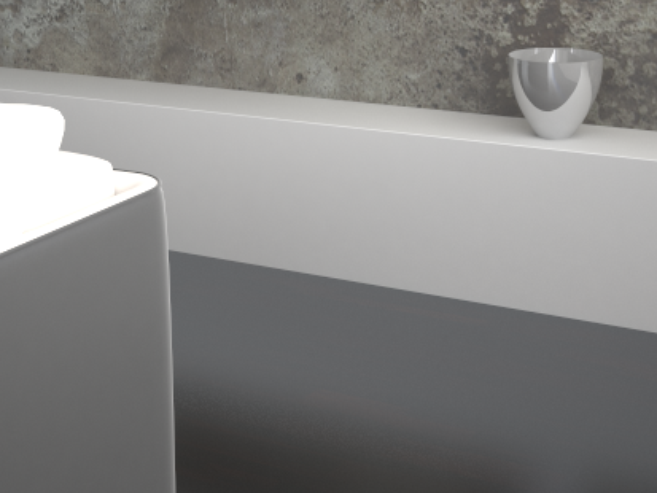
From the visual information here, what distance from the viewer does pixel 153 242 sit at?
1.79 meters

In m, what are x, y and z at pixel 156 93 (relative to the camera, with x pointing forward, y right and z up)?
(3.82, -0.47, 0.42)

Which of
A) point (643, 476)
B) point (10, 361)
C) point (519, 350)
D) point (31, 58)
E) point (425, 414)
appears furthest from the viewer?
point (31, 58)

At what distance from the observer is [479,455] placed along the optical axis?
8.48ft

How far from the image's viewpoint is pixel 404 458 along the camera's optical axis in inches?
101

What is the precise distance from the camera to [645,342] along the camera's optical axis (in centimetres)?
310

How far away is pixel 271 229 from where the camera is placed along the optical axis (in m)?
3.58

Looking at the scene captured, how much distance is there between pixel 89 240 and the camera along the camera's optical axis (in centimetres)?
166

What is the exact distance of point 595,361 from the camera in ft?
9.84

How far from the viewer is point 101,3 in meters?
4.00

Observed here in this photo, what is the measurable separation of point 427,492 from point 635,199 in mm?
961

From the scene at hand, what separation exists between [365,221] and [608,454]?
1032mm

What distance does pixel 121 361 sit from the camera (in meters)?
1.75

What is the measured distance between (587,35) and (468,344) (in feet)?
2.66

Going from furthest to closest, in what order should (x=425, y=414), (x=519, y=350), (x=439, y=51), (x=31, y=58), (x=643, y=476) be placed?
(x=31, y=58) → (x=439, y=51) → (x=519, y=350) → (x=425, y=414) → (x=643, y=476)

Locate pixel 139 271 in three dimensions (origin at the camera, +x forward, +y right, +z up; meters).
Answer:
(1.76, -0.24, -0.03)

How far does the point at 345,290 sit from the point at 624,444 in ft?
3.22

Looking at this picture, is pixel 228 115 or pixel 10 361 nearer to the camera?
pixel 10 361

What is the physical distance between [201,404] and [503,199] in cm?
89

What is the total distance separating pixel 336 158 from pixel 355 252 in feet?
0.77

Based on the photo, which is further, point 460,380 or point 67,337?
point 460,380

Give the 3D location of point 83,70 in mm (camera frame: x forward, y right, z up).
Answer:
(4096, -723, 514)

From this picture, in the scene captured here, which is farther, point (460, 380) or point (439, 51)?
point (439, 51)
